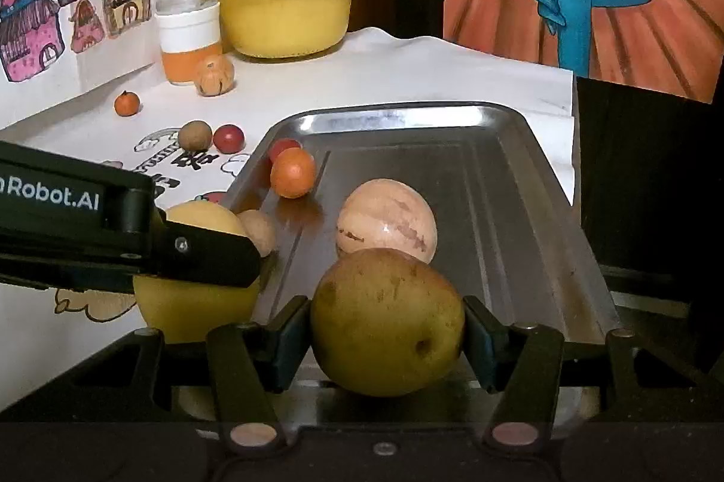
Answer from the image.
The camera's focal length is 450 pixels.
Input: The large round yellow fruit at (385, 316) width? (in cm) A rough figure will do.
Output: 4 cm
Input: Can you see whether the small red round fruit at (229, 138) or the yellow bowl at (285, 25) is farther from the camera?
Output: the yellow bowl
Input: What is the distance between the camera and the large round yellow fruit at (385, 316)? (in cm) A rough figure will do.
Output: 11 cm
